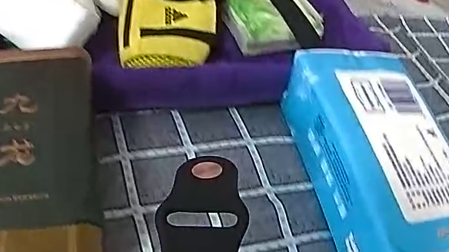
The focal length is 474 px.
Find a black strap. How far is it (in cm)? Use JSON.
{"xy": [201, 233], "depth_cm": 13.1}
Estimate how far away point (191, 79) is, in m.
0.308
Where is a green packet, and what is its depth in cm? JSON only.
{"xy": [266, 20], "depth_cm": 37.2}
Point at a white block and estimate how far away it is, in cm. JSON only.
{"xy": [36, 8], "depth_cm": 30.5}
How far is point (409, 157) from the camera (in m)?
0.262
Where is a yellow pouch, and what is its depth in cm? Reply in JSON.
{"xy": [167, 20], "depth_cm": 35.3}
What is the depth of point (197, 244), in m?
0.130
